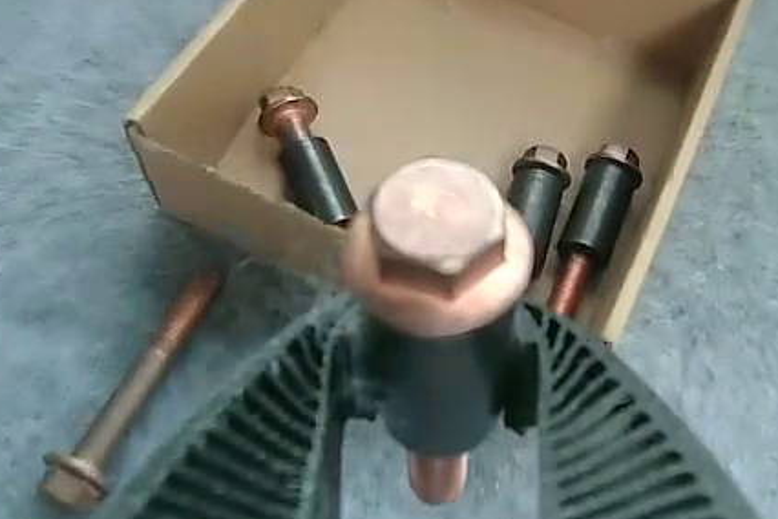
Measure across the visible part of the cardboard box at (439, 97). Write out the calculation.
Real size ~ 15.1 cm
Edges: (219, 10), (677, 191)
Apparent size = sqrt((677 - 219)**2 + (191 - 10)**2) = 492 px
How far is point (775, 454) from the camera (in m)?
0.253
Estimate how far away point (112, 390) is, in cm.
24.1
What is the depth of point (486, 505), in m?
0.235
